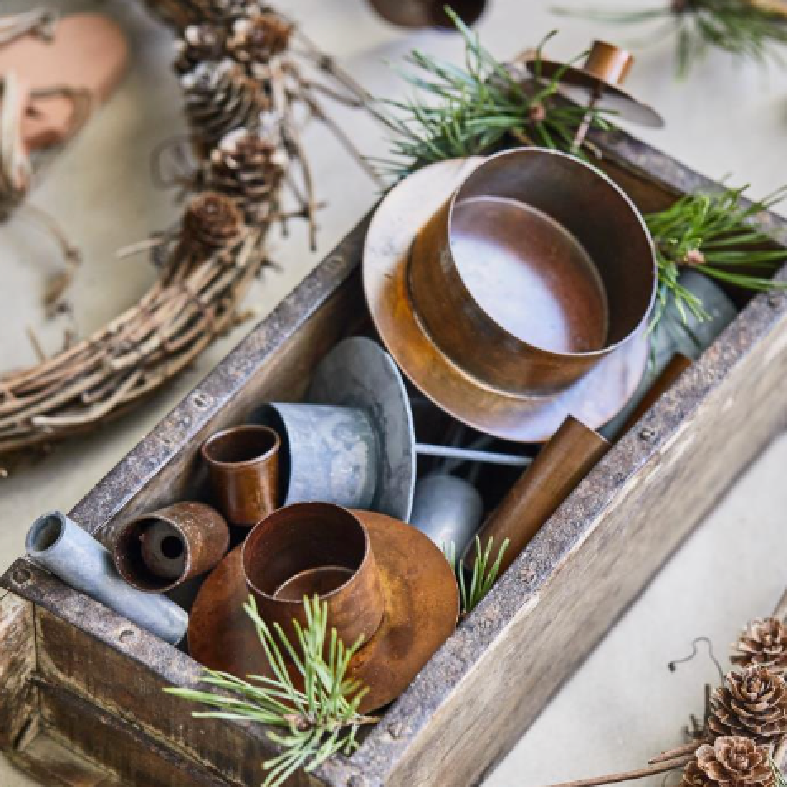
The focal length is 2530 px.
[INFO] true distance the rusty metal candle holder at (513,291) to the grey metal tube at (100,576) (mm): 168
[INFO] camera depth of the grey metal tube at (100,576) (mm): 706
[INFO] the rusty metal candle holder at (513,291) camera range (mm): 799
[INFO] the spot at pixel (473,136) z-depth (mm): 834
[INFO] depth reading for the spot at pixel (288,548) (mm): 723
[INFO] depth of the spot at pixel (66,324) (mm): 888
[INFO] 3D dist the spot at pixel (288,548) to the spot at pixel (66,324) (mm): 199
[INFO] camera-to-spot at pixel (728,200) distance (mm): 806
